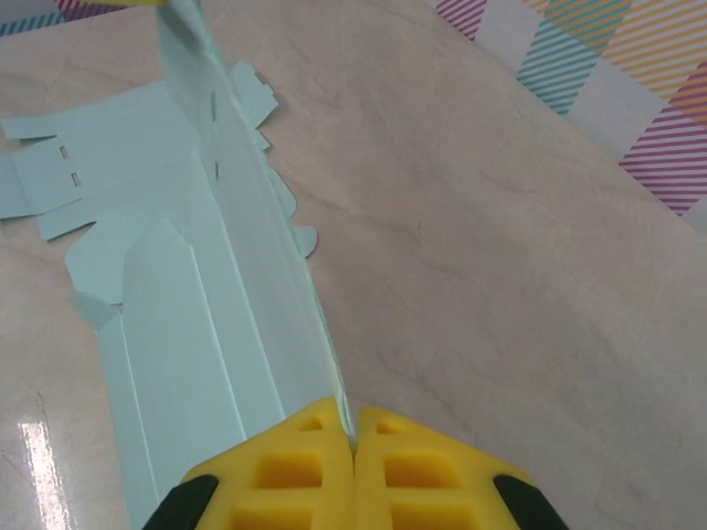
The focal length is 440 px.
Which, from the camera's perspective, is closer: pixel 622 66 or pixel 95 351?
pixel 95 351

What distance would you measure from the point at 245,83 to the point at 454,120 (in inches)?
10.03

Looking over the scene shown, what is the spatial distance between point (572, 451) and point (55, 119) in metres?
0.608

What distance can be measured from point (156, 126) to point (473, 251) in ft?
1.226

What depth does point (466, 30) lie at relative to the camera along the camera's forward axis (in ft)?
1.999

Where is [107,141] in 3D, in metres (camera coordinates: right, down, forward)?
(-0.263, -0.137, 0.471)

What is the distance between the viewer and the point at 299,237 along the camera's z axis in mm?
418

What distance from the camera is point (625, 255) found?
428mm

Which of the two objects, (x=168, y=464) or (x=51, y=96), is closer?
(x=168, y=464)

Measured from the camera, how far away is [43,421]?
12.66 inches

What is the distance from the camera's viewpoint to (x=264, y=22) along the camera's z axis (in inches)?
23.91

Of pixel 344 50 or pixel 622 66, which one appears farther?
pixel 344 50

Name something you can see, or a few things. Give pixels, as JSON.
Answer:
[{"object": "paper box", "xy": [188, 331]}]

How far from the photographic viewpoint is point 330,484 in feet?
0.202

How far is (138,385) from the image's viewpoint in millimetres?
308

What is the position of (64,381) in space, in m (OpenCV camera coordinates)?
(-0.223, 0.090, 0.338)

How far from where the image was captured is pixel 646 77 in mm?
438

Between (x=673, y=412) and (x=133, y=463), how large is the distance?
16.43 inches
